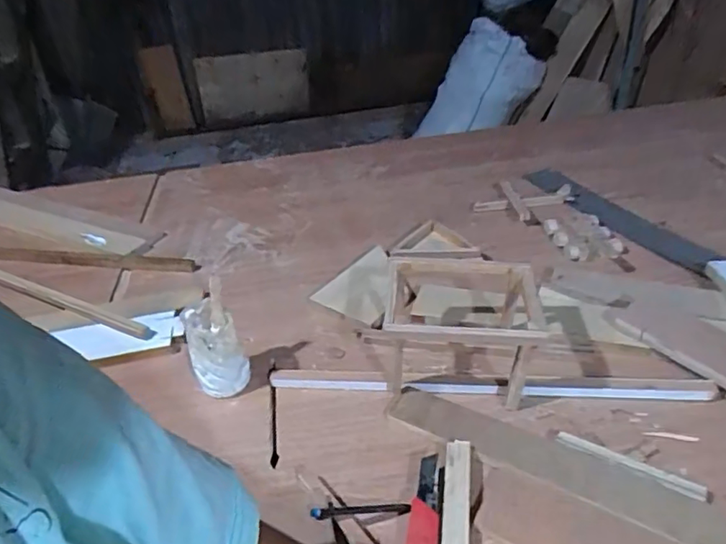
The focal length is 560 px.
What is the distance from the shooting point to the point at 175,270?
0.926 meters

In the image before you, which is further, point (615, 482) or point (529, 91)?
point (529, 91)

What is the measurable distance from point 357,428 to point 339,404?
4.6 cm

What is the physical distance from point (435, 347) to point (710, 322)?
0.336m

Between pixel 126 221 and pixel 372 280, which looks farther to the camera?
pixel 126 221

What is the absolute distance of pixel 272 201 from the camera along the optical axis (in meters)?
1.119

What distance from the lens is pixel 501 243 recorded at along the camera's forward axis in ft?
3.082

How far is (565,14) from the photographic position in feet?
8.224

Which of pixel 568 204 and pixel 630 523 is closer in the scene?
pixel 630 523

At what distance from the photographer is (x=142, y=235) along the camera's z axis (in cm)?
100.0

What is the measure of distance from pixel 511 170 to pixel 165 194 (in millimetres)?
723

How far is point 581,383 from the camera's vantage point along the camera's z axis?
64.2 centimetres

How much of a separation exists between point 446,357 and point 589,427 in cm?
18.4

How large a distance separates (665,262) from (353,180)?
0.593 m

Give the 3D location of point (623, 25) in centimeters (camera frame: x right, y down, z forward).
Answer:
(103.7, -98.1, 227.2)

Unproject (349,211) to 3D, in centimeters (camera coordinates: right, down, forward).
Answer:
(-2.7, -11.5, 106.2)

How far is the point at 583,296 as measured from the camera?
77.4cm

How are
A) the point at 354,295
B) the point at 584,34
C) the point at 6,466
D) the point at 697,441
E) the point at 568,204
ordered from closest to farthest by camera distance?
1. the point at 6,466
2. the point at 697,441
3. the point at 354,295
4. the point at 568,204
5. the point at 584,34

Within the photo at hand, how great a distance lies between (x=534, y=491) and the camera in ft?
1.775

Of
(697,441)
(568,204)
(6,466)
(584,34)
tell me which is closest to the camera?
(6,466)

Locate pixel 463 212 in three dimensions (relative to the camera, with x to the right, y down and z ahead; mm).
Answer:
(181, -107, 1015)

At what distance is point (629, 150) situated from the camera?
1209mm

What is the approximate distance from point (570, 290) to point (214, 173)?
0.809 meters
